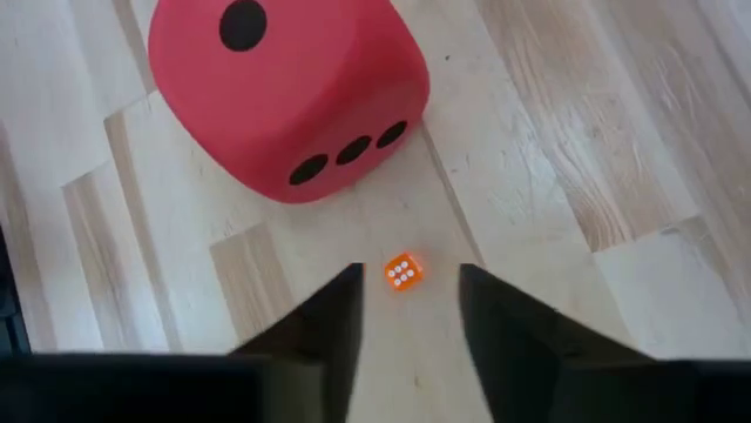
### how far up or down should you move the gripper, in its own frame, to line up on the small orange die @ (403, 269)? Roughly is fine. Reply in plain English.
For the arm to point straight at the small orange die @ (403, 269), its up/down shift in the gripper's own frame is 3 cm down.

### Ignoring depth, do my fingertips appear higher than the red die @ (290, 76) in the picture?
No.

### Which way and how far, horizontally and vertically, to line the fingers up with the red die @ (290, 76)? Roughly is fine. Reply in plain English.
Move 4 cm to the left and 5 cm up.

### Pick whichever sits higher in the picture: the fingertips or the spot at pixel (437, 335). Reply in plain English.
In the picture, the fingertips appear higher than the spot at pixel (437, 335).

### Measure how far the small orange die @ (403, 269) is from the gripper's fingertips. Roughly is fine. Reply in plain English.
About 7 cm from the small orange die @ (403, 269).

